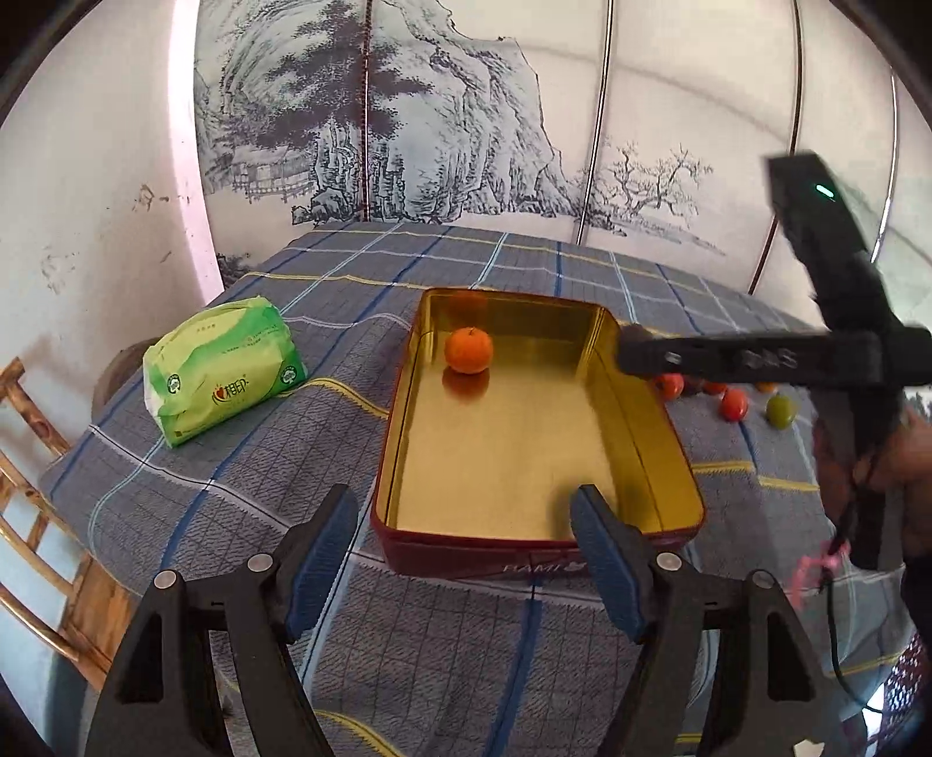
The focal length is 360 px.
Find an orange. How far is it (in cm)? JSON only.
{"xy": [467, 350], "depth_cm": 28.2}
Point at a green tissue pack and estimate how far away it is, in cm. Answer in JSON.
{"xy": [231, 356], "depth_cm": 22.7}
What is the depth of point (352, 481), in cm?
21.6
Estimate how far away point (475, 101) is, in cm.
54.8
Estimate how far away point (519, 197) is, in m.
0.693
